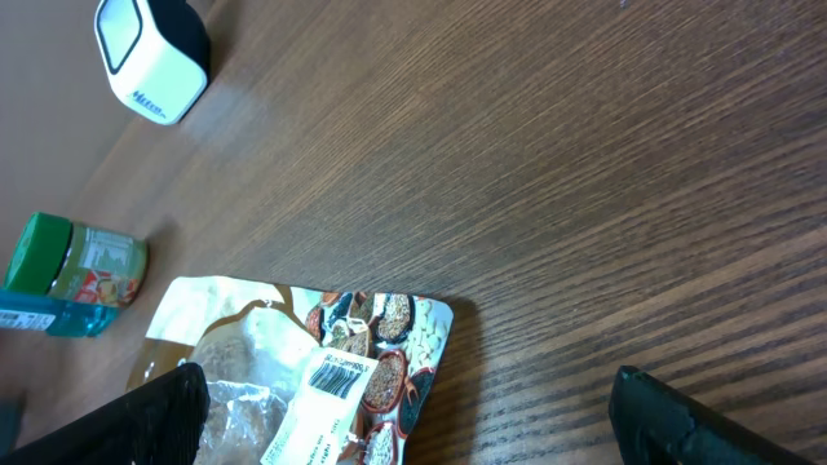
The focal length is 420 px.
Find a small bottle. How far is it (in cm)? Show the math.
Location: (79, 264)
Edges: (68, 299), (86, 227)
Apparent span = sqrt((86 - 68)^2 + (299 - 227)^2) = 74 px
Real span ≈ 6.0 cm
Distance = focal length * real span / apparent span = 420 * 6.0 / 74 = 34.1 cm
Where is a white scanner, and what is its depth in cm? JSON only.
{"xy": [153, 40], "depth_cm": 37.2}
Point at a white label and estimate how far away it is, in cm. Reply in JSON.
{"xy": [308, 441], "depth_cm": 14.7}
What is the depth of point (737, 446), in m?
0.06
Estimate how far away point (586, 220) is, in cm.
13.3
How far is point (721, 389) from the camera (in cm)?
10.0
